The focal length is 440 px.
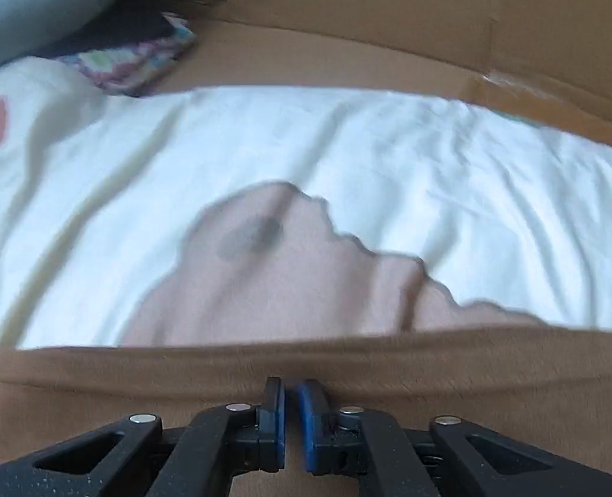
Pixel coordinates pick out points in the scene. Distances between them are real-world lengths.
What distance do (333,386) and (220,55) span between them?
0.364 m

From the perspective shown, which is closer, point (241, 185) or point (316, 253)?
point (316, 253)

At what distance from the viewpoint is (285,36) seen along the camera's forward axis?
1.336ft

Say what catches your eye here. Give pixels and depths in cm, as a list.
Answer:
- grey curved pillow (6, 0): 29.2 cm

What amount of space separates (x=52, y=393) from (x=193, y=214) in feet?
0.393

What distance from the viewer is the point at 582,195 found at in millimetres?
205

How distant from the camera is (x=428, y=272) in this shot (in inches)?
7.54

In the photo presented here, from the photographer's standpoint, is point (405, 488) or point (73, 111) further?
point (73, 111)

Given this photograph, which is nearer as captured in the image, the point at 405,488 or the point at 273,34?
the point at 405,488

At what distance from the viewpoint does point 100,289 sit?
0.220 meters

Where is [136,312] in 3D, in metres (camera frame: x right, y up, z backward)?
(-0.084, -0.031, -0.205)

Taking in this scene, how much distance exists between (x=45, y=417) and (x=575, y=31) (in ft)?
1.280

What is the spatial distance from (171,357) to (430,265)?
0.119 meters

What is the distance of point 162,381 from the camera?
16.5 cm

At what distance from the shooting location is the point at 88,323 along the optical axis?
20.9 cm

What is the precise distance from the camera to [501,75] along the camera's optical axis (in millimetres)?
309

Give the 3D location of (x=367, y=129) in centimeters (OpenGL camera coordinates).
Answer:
(3.7, 7.1, -25.6)

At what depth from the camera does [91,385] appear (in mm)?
168
